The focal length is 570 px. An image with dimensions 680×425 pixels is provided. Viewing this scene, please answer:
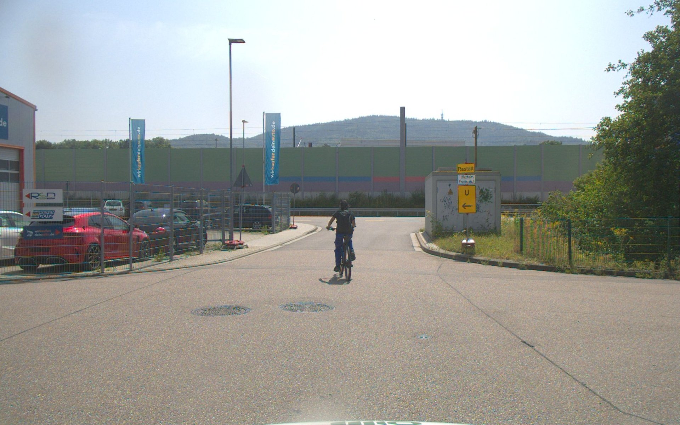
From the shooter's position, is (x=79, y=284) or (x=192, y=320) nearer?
(x=192, y=320)

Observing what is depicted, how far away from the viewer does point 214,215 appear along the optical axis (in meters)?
20.3

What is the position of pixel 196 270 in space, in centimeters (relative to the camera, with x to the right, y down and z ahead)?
(-363, 142, 1391)

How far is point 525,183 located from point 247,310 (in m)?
54.5

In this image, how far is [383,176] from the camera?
199 feet

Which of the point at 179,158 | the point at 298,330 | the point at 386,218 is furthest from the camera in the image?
the point at 179,158

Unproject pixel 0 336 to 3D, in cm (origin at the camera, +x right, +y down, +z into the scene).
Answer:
(-401, 141, 664)

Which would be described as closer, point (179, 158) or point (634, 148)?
point (634, 148)

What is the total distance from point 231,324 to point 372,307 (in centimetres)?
228

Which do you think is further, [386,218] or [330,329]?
[386,218]

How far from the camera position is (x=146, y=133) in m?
46.9

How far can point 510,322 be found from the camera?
7.69 meters

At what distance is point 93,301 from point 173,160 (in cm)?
5677

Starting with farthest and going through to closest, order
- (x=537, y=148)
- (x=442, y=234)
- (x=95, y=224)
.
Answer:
(x=537, y=148) → (x=442, y=234) → (x=95, y=224)

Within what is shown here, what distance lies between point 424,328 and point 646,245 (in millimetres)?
13968

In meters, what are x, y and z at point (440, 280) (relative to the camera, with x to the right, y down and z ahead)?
(2.01, 1.44, 12.13)

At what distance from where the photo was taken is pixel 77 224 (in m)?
13.9

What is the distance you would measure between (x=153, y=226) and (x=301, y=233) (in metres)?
16.3

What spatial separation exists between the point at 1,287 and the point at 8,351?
20.4 ft

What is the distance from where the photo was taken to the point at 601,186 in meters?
21.5

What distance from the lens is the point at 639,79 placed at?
1998cm

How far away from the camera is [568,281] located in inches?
481

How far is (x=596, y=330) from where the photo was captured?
725 cm
